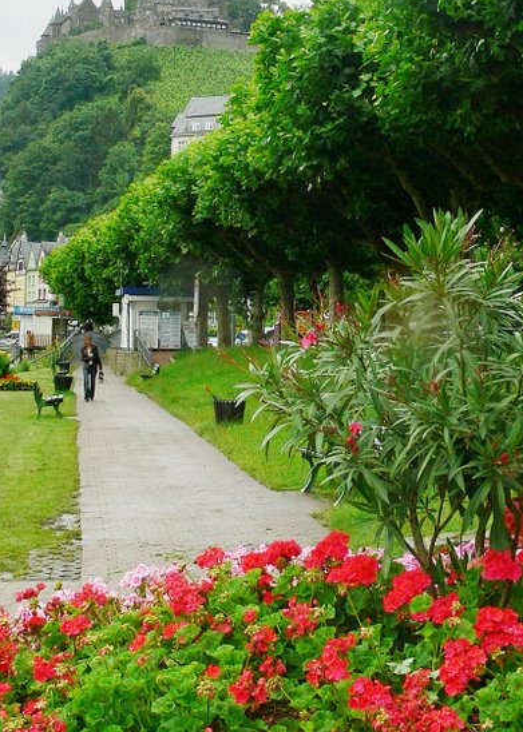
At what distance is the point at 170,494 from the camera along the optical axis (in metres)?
14.5

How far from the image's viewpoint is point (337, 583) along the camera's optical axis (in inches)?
202

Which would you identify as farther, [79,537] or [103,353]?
[103,353]

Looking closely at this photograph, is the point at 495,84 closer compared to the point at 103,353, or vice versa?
the point at 495,84

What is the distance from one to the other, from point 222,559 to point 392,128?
13.7 meters

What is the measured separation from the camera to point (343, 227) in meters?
28.7

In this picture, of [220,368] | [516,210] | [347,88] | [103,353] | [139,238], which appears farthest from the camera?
[103,353]

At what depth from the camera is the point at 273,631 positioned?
4.86m

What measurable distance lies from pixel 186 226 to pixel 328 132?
19.9m

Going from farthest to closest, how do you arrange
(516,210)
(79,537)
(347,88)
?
(516,210), (347,88), (79,537)

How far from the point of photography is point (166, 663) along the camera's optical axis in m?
4.70

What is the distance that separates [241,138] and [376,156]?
29.1 ft

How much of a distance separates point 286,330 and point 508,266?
1178 millimetres

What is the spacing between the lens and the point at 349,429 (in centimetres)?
526

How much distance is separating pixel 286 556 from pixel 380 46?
11859mm

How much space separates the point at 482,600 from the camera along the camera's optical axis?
511 cm

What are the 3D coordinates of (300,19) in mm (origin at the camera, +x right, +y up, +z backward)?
(751, 6588, -21908)

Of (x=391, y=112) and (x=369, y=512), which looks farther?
(x=391, y=112)

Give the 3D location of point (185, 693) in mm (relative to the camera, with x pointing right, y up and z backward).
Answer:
(-275, -1161, -4305)

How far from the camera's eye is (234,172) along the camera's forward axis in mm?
29590

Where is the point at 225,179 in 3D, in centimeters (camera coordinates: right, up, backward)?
(-96, 497, -3103)

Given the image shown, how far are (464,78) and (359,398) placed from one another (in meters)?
10.4

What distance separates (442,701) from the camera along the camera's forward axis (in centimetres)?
435
